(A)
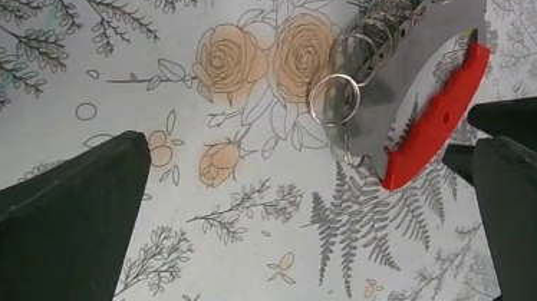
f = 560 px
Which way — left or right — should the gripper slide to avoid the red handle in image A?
Left.
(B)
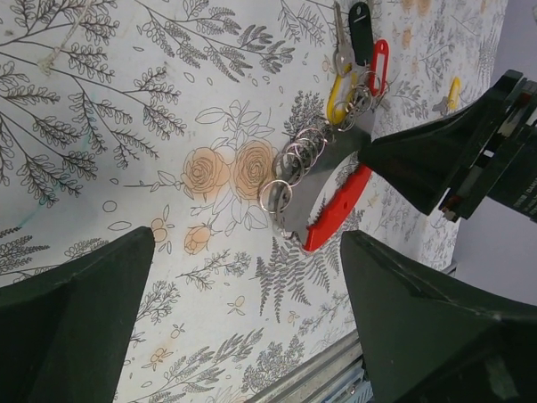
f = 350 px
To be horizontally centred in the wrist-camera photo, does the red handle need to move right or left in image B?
Left.
